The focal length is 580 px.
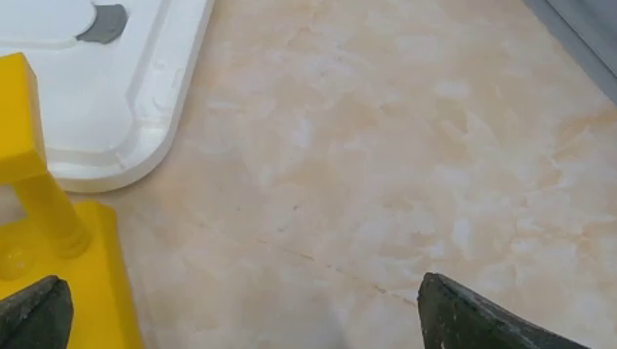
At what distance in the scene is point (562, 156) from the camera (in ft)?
0.866

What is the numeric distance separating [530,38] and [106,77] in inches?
8.42

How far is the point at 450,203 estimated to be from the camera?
248 millimetres

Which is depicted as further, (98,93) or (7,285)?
(98,93)

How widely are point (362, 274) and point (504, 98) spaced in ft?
0.385

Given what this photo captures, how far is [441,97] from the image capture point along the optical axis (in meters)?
0.282

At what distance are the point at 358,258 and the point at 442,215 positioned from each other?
4.1cm

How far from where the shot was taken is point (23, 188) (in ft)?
0.543

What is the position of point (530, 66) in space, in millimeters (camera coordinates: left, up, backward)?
(-108, 52, -297)

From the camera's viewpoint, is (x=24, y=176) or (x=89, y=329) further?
(x=89, y=329)

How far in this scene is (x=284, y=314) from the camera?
0.216 meters

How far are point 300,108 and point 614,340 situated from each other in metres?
0.159

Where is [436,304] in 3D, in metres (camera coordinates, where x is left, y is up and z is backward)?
(-0.030, -0.031, -0.139)

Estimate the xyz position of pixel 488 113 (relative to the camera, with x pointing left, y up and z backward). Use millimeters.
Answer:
(-82, 28, -278)

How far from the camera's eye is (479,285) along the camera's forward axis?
22.6 centimetres

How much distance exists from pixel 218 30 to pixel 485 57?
13.6cm

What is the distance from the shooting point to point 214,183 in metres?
0.250

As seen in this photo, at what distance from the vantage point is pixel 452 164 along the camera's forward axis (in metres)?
0.260

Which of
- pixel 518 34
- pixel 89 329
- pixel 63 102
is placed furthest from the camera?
pixel 518 34

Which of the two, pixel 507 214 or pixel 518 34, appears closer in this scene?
pixel 507 214

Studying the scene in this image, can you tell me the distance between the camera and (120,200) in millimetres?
244

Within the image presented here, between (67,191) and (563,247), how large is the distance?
20.3 cm

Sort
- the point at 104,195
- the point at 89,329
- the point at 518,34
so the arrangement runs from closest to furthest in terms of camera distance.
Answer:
the point at 89,329 → the point at 104,195 → the point at 518,34
